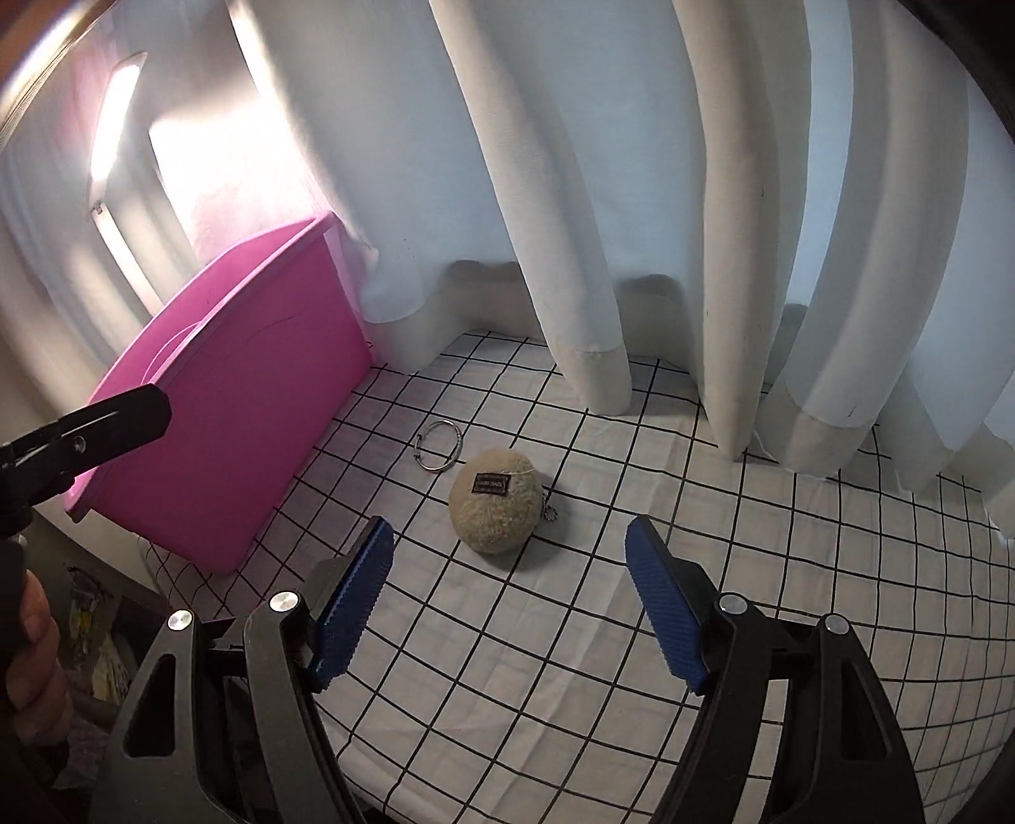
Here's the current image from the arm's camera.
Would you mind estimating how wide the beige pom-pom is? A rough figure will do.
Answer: Close to 61 mm.
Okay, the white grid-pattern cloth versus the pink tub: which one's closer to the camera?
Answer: Going with the white grid-pattern cloth.
